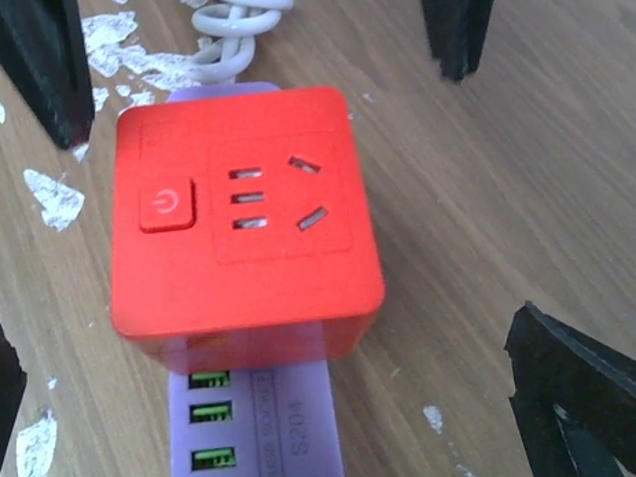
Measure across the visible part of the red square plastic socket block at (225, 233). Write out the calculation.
Real span ≈ 5.8 cm
Endpoints: (113, 246), (370, 218)
Apparent span = sqrt((370 - 113)^2 + (246 - 218)^2) = 259 px
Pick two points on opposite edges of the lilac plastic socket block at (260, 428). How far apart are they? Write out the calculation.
Real span ≈ 4.8 cm
Endpoints: (171, 431), (336, 426)
Apparent span = sqrt((336 - 171)^2 + (431 - 426)^2) = 165 px
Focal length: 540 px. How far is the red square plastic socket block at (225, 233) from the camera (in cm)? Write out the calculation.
Depth = focal length * real span / apparent span = 540 * 5.8 / 259 = 12.1 cm
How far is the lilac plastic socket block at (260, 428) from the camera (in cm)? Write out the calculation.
Depth = focal length * real span / apparent span = 540 * 4.8 / 165 = 15.7 cm
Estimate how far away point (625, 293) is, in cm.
20.9
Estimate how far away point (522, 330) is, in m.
0.09
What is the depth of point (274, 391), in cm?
16.0
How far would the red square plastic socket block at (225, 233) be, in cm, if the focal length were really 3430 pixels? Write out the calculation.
Depth = focal length * real span / apparent span = 3430 * 5.8 / 259 = 76.8 cm
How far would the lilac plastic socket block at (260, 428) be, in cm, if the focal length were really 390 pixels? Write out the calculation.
Depth = focal length * real span / apparent span = 390 * 4.8 / 165 = 11.3 cm
